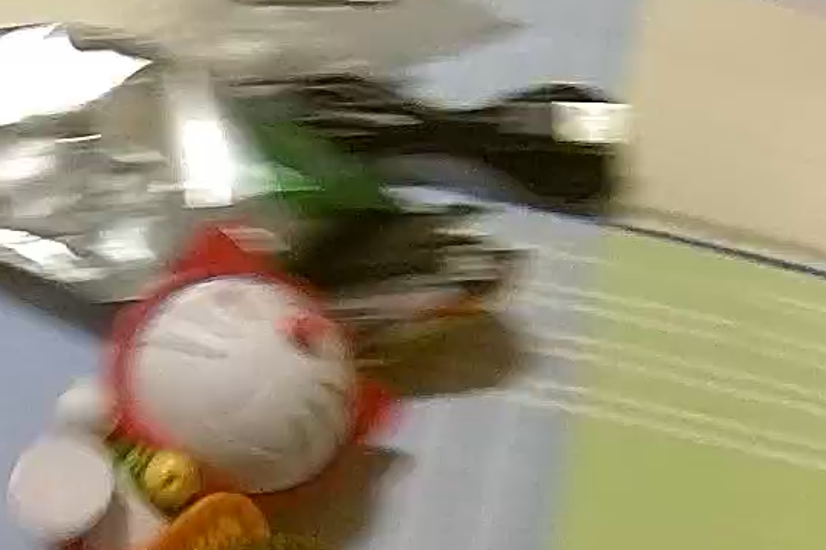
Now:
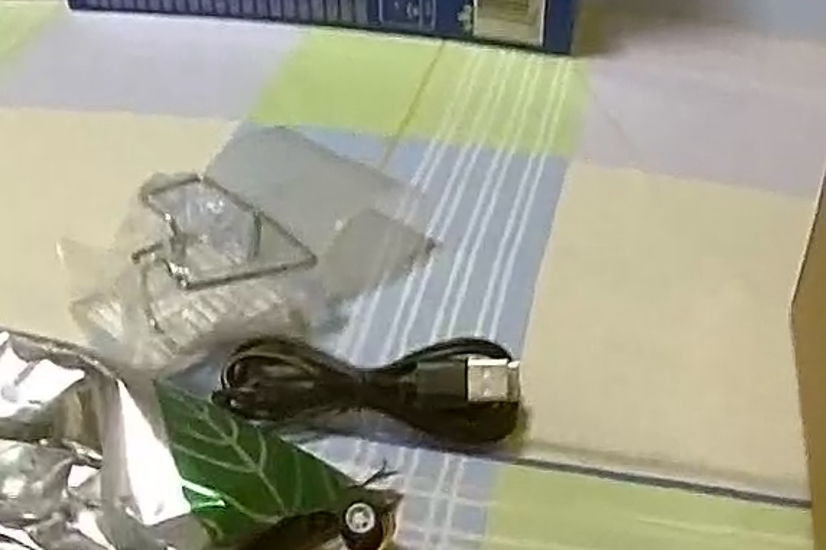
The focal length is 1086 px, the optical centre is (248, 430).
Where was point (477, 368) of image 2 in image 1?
[576, 111]
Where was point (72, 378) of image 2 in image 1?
[131, 69]
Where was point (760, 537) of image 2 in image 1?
out of view
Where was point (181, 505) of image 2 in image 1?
[254, 196]
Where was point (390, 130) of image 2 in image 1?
out of view
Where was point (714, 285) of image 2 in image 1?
[813, 94]
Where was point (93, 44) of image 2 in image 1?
out of view
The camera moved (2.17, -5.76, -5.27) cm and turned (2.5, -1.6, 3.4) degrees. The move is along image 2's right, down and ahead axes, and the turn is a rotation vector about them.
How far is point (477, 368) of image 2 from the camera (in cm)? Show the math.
In image 1: (576, 111)
Lens distortion: too large to triangulate
Depth ≈ 31.7 cm
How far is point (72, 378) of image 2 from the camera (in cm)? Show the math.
In image 1: (131, 69)
Lens distortion: too large to triangulate
Depth ≈ 30.2 cm
